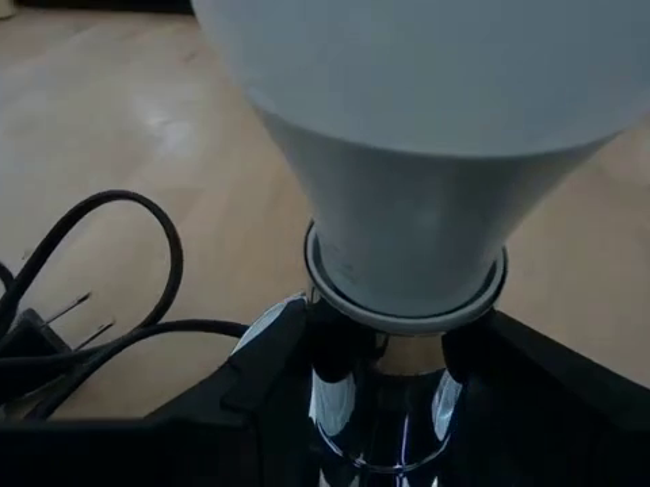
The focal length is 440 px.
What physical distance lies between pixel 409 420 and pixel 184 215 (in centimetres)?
15.0

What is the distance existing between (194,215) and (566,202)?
0.590 feet

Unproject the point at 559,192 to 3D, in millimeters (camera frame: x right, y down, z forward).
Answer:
(119, -26, 215)

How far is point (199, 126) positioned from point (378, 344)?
0.226m

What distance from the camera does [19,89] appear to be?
1.029 ft

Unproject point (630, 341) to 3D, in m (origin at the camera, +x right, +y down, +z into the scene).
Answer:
(0.107, 0.034, 0.146)

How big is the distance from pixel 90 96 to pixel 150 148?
0.090 meters

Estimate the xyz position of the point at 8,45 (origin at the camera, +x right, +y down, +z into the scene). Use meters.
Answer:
(-0.259, -0.163, 0.375)

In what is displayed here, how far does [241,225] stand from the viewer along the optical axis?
0.200 metres

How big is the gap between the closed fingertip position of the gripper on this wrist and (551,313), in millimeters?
83

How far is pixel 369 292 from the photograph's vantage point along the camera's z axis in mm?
75

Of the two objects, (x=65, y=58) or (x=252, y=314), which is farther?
(x=65, y=58)

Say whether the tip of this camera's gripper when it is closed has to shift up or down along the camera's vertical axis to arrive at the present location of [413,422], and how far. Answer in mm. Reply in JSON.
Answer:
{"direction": "down", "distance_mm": 19}

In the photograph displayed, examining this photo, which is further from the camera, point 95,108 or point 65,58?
point 65,58

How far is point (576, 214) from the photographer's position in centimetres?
20.1

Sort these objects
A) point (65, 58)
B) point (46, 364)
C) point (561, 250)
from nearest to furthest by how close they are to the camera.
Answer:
point (46, 364) → point (561, 250) → point (65, 58)

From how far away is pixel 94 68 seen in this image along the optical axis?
13.31 inches

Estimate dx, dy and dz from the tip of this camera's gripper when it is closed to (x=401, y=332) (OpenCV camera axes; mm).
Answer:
(-4, -4, -32)

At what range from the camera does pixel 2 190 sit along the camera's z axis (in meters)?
0.227

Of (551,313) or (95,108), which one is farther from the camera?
(95,108)

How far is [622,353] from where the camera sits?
142 mm

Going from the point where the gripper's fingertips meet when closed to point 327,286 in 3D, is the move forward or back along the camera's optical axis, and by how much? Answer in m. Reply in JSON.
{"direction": "back", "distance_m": 0.028}

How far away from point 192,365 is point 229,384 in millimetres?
93

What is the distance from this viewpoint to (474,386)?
0.321 feet

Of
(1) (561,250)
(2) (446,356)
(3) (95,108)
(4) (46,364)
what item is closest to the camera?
(2) (446,356)

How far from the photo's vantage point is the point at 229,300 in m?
0.168

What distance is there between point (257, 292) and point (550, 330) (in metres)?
0.108
